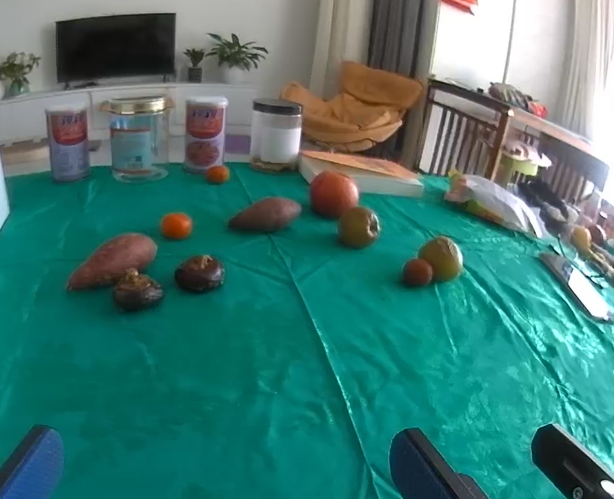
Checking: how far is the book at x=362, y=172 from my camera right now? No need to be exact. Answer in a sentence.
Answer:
Relative to the camera, the book at x=362, y=172 sits at a depth of 648 millimetres.
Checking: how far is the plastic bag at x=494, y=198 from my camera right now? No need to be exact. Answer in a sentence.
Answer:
Measured from the camera, the plastic bag at x=494, y=198 is 654 millimetres away.
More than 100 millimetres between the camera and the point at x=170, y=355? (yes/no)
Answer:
yes
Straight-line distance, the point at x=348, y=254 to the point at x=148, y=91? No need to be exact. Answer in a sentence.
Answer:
Taking depth into account, the point at x=348, y=254 and the point at x=148, y=91 are 2577 millimetres apart.
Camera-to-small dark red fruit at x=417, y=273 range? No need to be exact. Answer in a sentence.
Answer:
Measured from the camera, the small dark red fruit at x=417, y=273 is 406 millimetres away.
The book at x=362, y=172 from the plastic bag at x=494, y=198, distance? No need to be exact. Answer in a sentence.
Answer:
A straight line from the book at x=362, y=172 to the plastic bag at x=494, y=198 would be 245 millimetres long.
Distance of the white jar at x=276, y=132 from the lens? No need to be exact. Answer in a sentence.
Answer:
Measured from the camera, the white jar at x=276, y=132 is 627 millimetres away.
